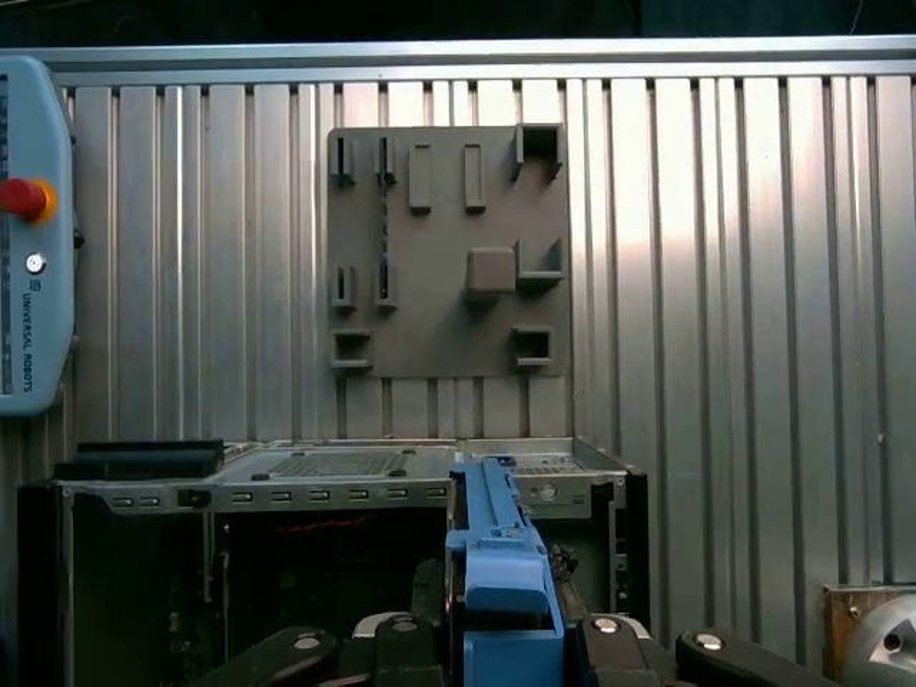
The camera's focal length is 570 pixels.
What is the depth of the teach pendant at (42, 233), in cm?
46.6
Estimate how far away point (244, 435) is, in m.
0.489
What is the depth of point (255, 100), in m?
0.498
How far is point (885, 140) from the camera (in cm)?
49.9
